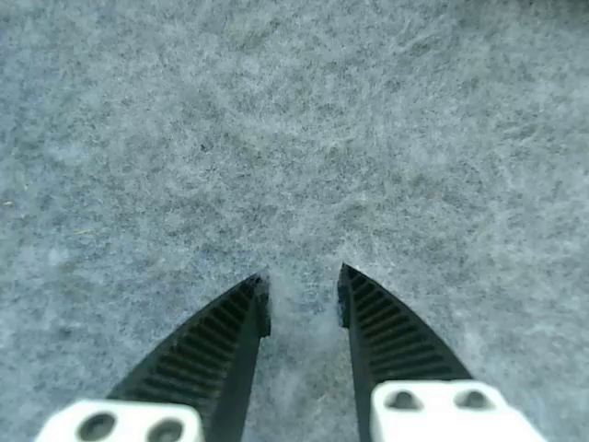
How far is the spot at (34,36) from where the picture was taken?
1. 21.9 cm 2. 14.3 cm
2
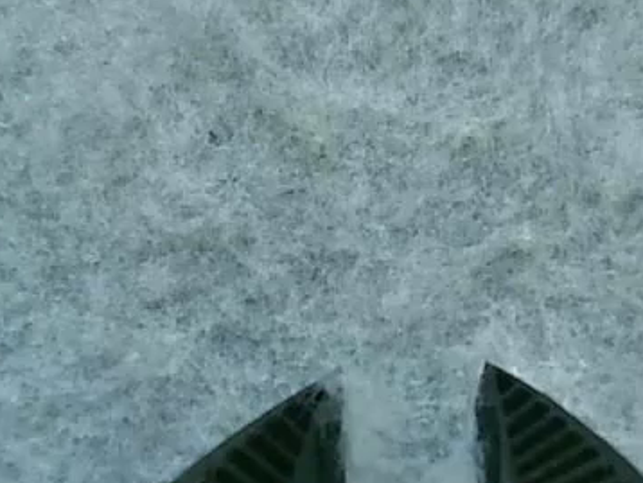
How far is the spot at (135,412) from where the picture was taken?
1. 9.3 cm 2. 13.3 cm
2
